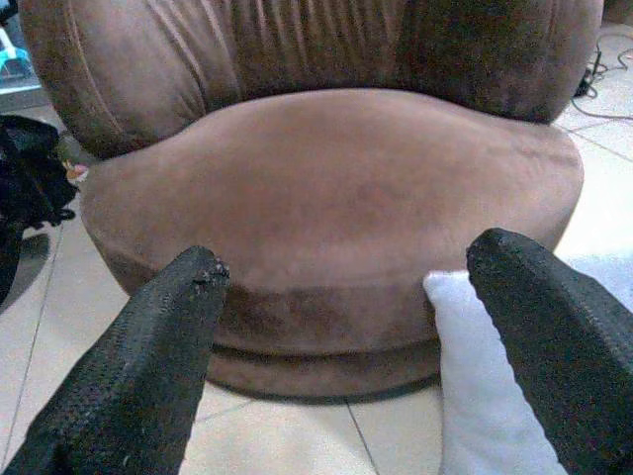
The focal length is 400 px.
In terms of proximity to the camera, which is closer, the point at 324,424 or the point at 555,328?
the point at 555,328

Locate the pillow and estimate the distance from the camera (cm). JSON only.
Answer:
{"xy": [485, 397], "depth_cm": 45.4}

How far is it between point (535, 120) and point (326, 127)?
36.2 centimetres

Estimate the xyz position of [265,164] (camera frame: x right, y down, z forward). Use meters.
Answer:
(-0.071, -0.097, 0.548)

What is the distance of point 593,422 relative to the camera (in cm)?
6.1

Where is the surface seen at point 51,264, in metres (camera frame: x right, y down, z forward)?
(-0.691, 0.073, 1.045)

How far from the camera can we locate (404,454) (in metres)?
0.640

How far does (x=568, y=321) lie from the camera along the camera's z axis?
66 mm

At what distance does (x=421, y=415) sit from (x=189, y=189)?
0.524 meters

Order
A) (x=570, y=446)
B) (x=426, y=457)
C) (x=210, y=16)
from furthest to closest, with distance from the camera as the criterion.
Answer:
(x=210, y=16), (x=426, y=457), (x=570, y=446)

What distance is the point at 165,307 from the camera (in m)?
0.072

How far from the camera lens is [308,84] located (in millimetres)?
834

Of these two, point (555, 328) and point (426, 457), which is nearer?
point (555, 328)

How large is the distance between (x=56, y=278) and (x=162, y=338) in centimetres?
112.9

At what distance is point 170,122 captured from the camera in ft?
2.312

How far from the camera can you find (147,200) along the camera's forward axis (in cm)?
53.7

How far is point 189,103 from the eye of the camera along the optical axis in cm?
74.3

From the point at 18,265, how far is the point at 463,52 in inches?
45.90
